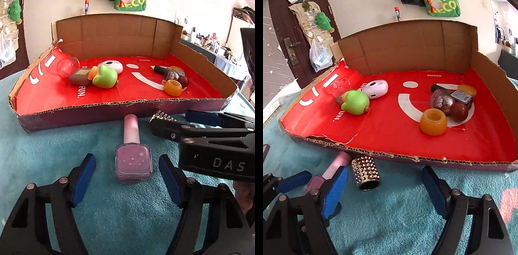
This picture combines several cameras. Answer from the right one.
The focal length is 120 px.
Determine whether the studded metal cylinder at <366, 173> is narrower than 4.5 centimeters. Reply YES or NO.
YES

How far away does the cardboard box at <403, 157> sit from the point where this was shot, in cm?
That's 9.1 centimeters.

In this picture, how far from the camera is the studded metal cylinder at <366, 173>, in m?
That's 0.110 meters.

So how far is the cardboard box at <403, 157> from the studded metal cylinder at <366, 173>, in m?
Around 0.042 meters, point to point.

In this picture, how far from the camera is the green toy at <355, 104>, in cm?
Looks like 18.2 centimeters.

